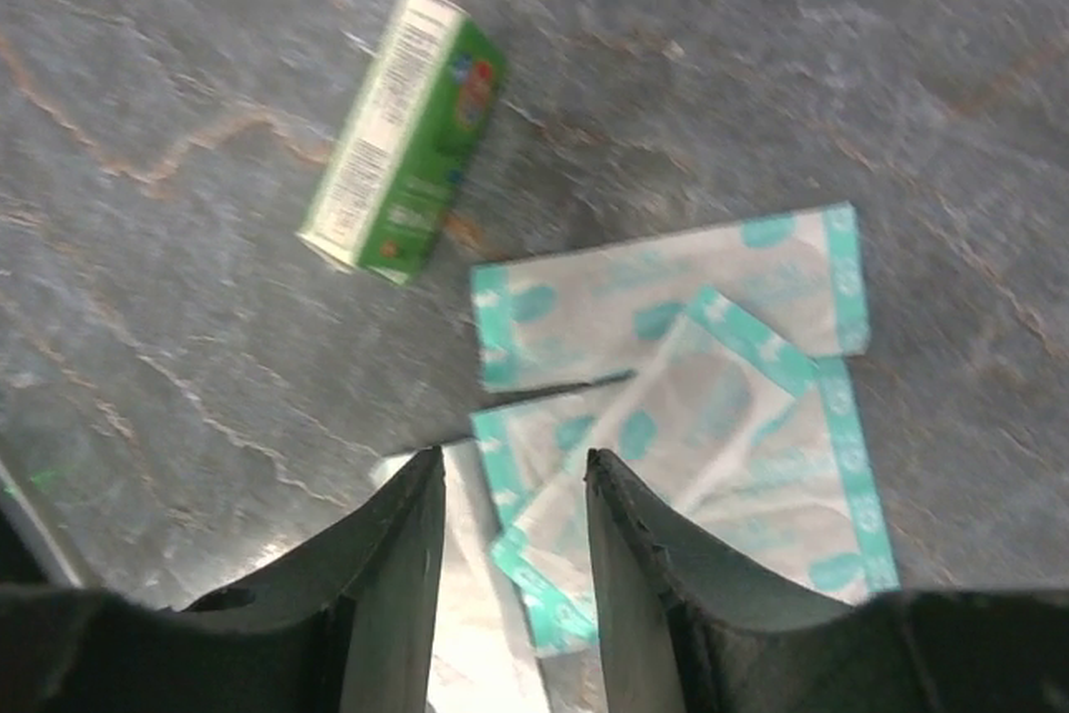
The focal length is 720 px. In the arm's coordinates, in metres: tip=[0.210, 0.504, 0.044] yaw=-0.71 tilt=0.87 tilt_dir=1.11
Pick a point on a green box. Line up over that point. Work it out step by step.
Green box: pixel (391, 181)
Where the gripper would land: (546, 444)
Error right in the image ≈ -0.025 m
Error up in the image ≈ 0.059 m
Image right, in the arm's axes = (cos(yaw), sin(yaw)) = (cos(-0.71), sin(-0.71)) = (0.758, -0.652)
Image up, in the arm's axes = (-sin(yaw), cos(yaw)) = (0.652, 0.758)
Move = error right × image right + error up × image up = -0.025 × (0.758, -0.652) + 0.059 × (0.652, 0.758) = (0.020, 0.061) m
Target = tip + move = (0.210, 0.504) + (0.020, 0.061) = (0.230, 0.565) m
Length of the move = √(0.020² + 0.061²) = 0.064 m
Lined up already (within 0.02 m)? 0.064 ≥ 0.02, so no
